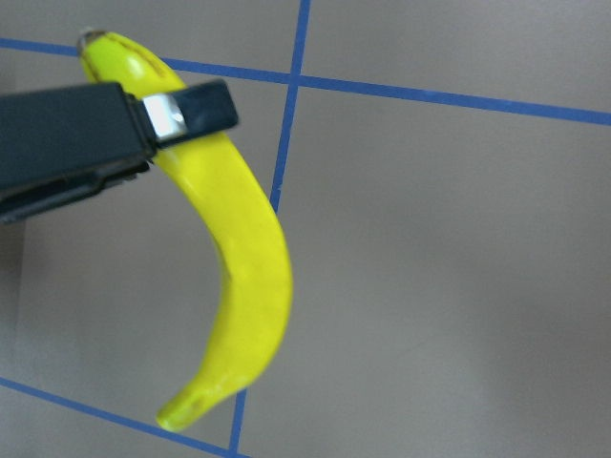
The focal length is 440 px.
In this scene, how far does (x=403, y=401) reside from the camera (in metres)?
0.429

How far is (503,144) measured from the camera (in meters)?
0.384

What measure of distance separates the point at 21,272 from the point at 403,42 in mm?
493

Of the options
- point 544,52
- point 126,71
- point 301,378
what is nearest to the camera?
point 126,71

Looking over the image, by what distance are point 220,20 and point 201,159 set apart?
310 mm

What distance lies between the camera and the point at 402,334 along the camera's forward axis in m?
0.422

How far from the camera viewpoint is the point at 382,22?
39.7 cm

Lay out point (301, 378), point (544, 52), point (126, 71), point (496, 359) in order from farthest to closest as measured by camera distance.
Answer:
point (301, 378) > point (496, 359) > point (544, 52) > point (126, 71)

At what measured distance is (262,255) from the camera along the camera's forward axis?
0.190 m

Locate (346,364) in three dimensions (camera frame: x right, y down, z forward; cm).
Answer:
(4.0, 13.6, 43.9)

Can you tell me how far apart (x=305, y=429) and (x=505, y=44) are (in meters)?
0.413

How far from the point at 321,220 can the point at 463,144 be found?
0.482 feet

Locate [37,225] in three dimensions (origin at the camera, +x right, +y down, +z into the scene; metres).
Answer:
(-0.309, -0.002, 0.506)

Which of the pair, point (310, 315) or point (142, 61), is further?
point (310, 315)

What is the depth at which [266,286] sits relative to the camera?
0.193 meters

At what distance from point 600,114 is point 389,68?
0.181 metres

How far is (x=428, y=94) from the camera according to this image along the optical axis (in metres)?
0.394

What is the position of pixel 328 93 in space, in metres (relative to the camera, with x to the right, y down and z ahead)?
(0.022, -0.127, 0.414)

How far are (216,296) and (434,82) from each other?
29.9 cm

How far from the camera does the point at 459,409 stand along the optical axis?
417 mm

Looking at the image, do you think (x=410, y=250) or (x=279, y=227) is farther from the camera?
(x=410, y=250)

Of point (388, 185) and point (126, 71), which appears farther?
point (388, 185)

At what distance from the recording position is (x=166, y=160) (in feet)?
0.579
